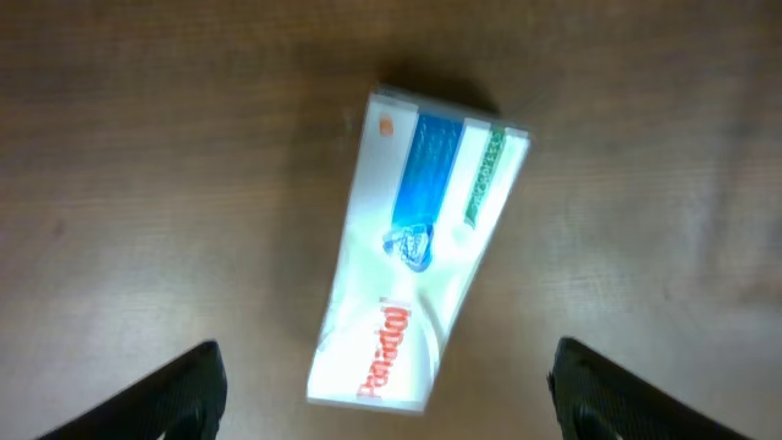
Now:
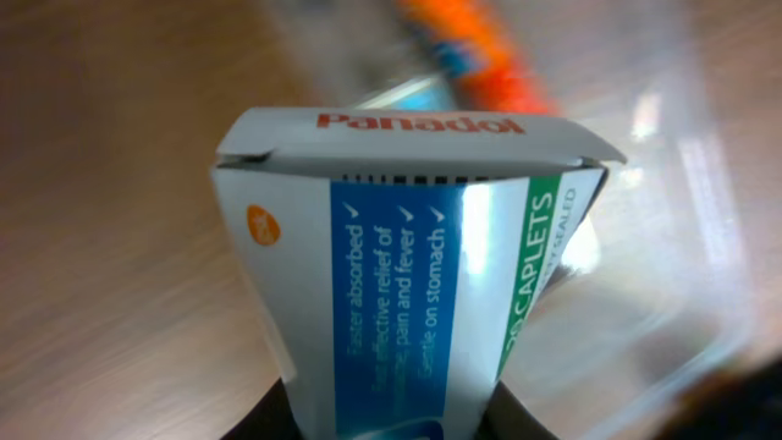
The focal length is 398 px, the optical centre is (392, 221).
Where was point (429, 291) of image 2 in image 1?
moved
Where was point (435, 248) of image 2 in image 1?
moved
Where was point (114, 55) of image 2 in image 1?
out of view
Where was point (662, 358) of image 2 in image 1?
out of view
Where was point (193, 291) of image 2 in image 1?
[605, 113]
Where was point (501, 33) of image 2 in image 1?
out of view
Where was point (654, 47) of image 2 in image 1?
out of view
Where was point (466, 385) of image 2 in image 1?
moved
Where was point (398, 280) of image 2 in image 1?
moved
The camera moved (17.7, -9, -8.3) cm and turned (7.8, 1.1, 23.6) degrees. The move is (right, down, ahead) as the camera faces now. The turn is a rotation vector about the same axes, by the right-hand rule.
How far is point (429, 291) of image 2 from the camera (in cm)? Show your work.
Match in image 1: it moved, so can't triangulate
Depth by eye ≈ 5.5 cm
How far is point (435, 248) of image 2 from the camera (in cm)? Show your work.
Match in image 1: it moved, so can't triangulate
Depth by eye ≈ 5.2 cm
